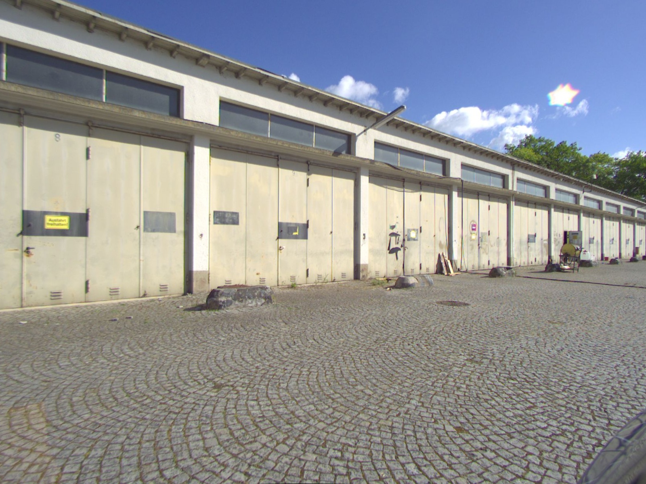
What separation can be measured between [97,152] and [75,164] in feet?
1.65

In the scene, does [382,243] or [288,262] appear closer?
[288,262]

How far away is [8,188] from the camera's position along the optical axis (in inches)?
281

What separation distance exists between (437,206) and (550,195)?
42.4ft

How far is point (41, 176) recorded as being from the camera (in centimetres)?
747

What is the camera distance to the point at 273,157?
11.2 meters

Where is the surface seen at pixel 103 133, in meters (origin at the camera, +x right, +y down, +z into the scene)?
(-4.63, -2.21, 8.22)

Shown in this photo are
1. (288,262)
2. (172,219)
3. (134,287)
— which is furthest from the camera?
(288,262)

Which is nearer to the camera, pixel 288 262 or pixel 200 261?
pixel 200 261

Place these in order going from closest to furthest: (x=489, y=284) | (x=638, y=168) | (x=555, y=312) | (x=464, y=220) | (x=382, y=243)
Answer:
(x=555, y=312), (x=489, y=284), (x=382, y=243), (x=464, y=220), (x=638, y=168)

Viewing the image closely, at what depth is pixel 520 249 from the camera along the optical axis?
892 inches

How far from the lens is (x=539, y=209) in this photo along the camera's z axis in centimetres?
2458

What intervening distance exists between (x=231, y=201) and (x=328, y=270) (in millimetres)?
3933

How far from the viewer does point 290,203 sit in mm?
11651

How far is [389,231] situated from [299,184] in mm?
4461

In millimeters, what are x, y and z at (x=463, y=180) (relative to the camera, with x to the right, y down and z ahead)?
(6046, -2566, 17546)

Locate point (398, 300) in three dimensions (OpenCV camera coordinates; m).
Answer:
(1.71, 1.28, 9.22)

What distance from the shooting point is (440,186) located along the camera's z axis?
1711 centimetres

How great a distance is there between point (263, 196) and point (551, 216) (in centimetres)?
2181

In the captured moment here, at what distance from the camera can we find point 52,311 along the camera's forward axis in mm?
7051

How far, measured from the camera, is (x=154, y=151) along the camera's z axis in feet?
29.4

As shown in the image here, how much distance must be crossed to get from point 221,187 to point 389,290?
16.9 feet

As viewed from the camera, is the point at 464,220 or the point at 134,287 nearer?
the point at 134,287
